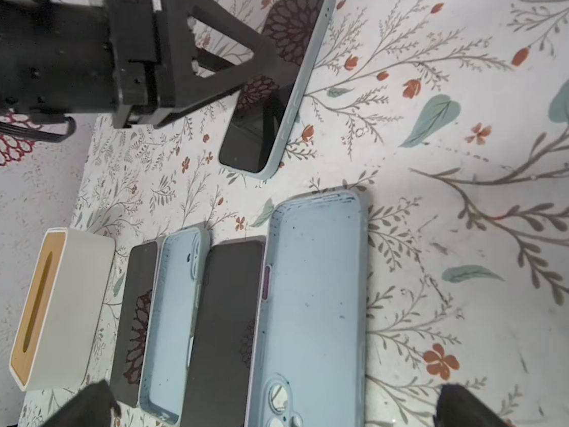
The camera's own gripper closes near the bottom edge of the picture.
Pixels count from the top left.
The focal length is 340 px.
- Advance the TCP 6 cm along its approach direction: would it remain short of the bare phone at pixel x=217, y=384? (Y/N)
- Y
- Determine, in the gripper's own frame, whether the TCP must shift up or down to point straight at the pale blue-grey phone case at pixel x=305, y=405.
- Down
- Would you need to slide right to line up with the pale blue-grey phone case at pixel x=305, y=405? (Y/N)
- Y
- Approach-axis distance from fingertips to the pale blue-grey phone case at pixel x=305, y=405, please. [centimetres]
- Roughly 6.6 cm
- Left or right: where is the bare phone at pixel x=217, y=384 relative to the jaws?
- Left
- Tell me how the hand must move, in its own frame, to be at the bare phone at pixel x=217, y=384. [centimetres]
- Left: 4.4 cm, then down: 12.6 cm, then forward: 10.5 cm
